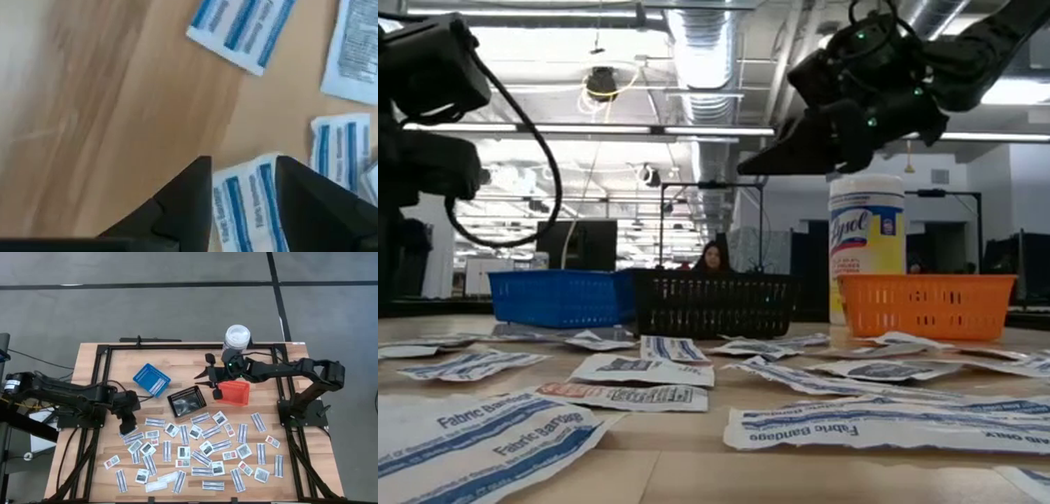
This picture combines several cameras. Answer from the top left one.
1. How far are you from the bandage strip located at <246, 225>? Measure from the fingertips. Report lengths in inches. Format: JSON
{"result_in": 1.6}
